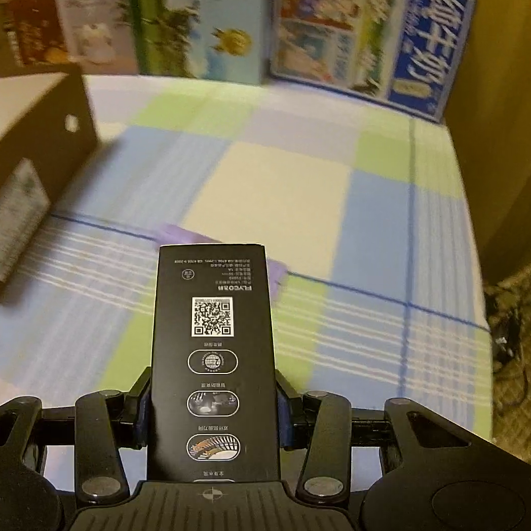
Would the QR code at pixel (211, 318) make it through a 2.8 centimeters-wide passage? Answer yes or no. Yes
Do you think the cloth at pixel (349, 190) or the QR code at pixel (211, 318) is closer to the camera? The QR code
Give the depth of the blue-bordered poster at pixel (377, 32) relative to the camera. 40.6 centimeters
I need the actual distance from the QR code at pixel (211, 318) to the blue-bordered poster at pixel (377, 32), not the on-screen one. 51.7 centimeters
